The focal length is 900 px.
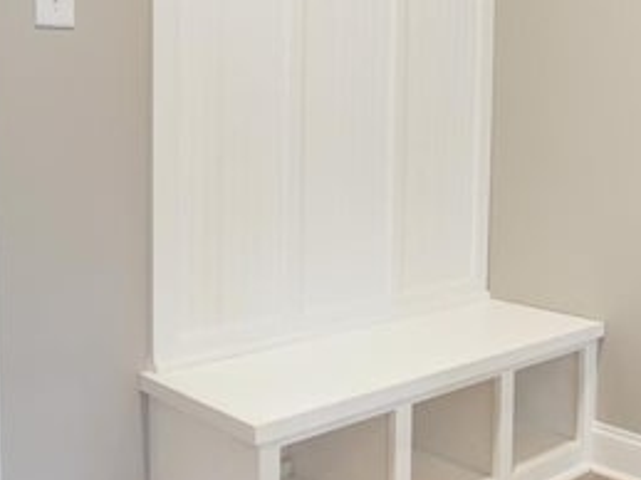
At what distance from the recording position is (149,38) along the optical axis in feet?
6.40

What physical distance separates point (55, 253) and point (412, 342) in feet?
3.03

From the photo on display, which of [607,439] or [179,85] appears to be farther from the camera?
[607,439]

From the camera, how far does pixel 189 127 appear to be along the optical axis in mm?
2040

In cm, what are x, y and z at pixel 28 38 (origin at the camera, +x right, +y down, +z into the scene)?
(-58, -40, 179)

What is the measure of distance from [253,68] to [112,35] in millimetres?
363

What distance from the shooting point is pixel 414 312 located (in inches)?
103

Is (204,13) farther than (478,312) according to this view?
No

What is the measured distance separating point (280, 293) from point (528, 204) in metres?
0.85

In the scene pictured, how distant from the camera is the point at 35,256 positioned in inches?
73.7

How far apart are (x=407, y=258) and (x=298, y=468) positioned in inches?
25.2

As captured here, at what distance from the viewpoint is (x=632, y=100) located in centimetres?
236

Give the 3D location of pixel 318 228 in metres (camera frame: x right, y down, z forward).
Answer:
(0.00, -0.03, 2.34)

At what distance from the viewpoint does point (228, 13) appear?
6.77 feet

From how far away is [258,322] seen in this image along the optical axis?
223 centimetres

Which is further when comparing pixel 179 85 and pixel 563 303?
pixel 563 303

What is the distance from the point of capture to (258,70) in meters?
2.14

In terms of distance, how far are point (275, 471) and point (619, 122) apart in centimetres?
132

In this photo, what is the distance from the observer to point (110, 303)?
1.99 meters

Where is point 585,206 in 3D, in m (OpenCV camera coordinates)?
(0.75, -0.10, 2.52)

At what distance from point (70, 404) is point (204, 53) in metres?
0.81
